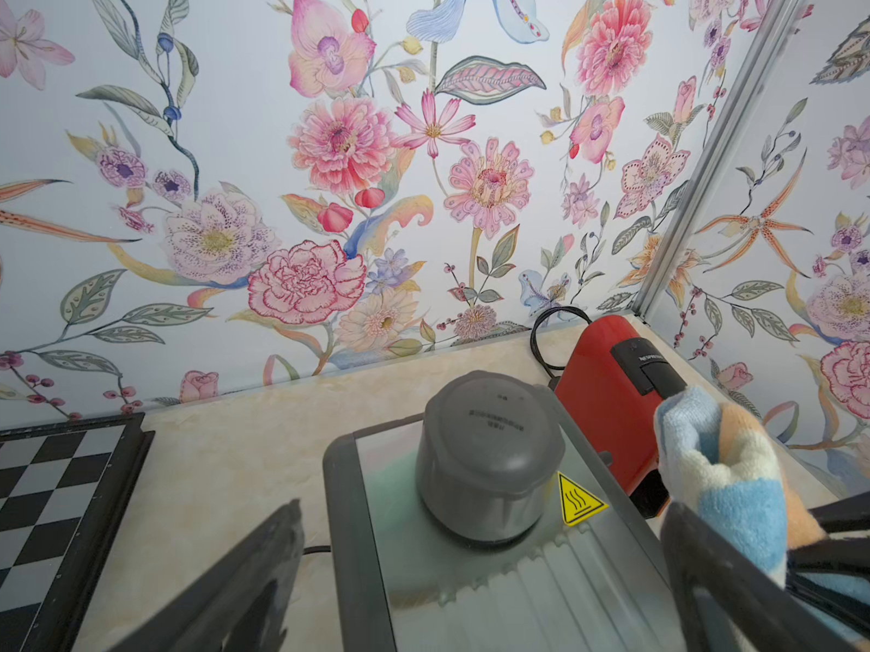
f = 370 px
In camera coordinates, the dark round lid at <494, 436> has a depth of 17.1 cm.
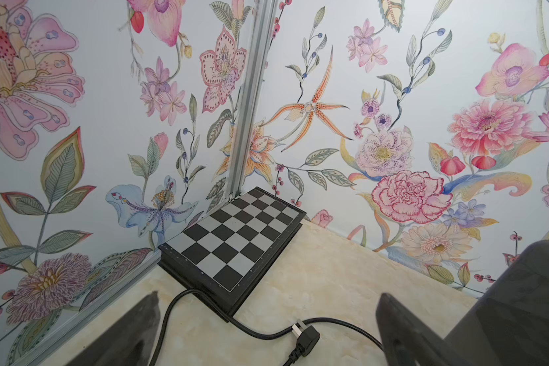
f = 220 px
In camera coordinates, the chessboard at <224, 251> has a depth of 39.3 cm.
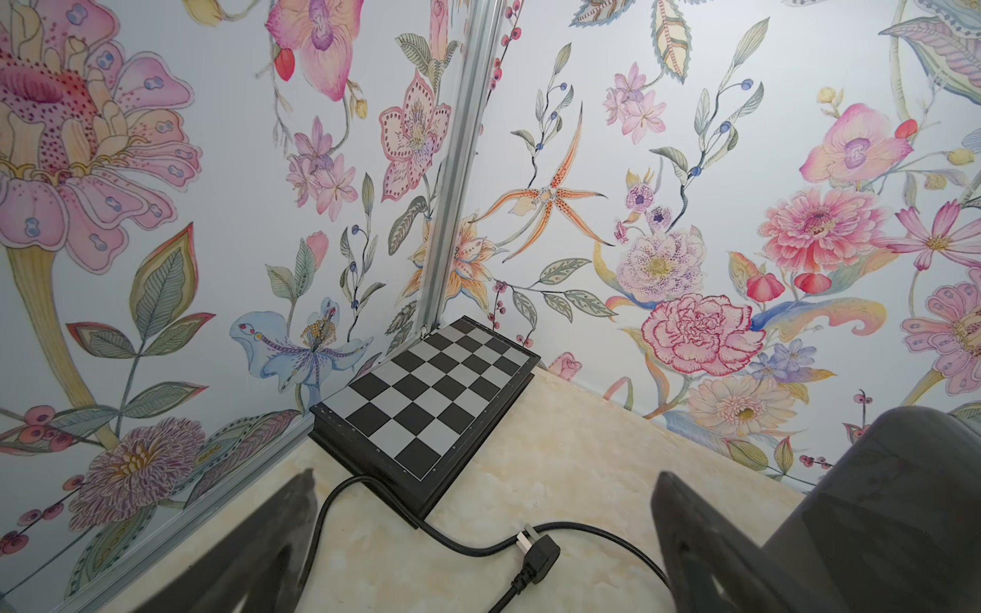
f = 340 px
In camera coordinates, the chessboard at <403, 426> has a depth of 37.7 cm.
